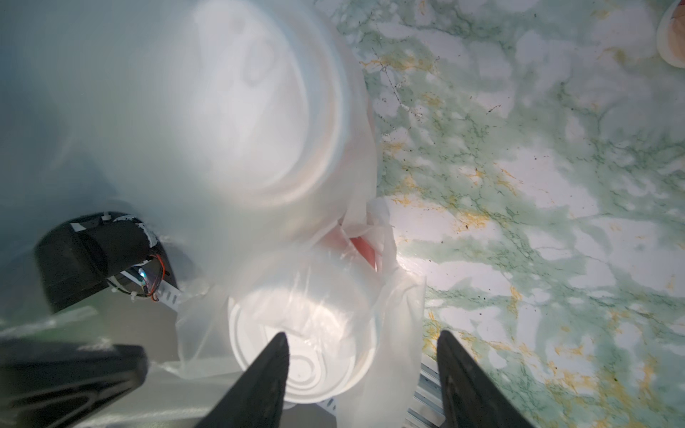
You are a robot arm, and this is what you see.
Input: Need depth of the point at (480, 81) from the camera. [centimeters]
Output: 24.2
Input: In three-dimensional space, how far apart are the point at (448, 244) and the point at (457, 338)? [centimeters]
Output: 12.1
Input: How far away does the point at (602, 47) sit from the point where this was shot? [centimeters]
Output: 22.1
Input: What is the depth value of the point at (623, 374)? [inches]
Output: 11.3
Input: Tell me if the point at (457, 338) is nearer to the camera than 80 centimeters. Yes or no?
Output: Yes
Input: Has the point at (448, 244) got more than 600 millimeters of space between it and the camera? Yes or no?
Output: No
